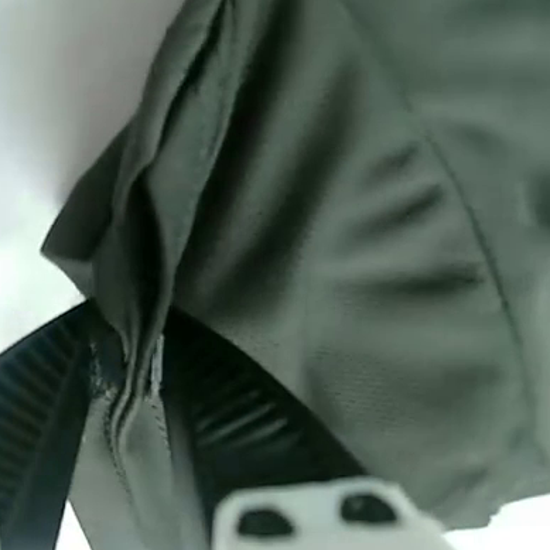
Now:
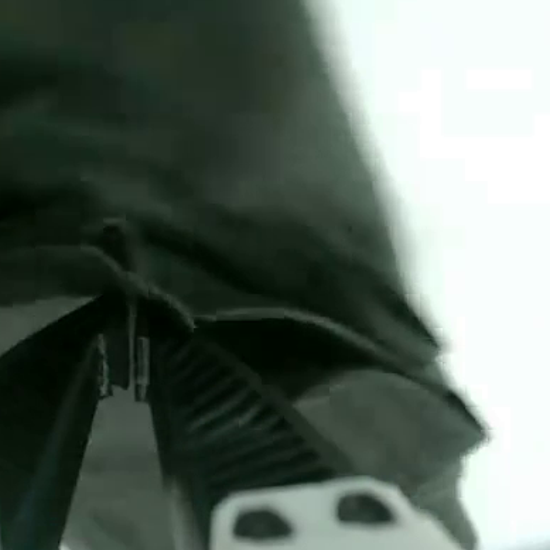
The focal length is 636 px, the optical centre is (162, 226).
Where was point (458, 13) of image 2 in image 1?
out of view
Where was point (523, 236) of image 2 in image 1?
out of view
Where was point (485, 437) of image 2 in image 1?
out of view
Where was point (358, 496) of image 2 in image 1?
on the gripper
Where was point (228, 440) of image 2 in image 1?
on the gripper
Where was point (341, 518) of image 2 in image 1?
on the gripper
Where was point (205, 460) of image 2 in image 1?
on the gripper
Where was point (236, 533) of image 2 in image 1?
on the gripper
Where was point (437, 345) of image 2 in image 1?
out of view
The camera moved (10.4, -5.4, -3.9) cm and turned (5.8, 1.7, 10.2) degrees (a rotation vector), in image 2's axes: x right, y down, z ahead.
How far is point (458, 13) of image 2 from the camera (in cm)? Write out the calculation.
Same point in image 1: out of view, so can't triangulate
Depth ≈ 13.6 cm
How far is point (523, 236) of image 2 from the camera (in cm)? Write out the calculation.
Same point in image 1: out of view, so can't triangulate
Depth ≈ 15.7 cm
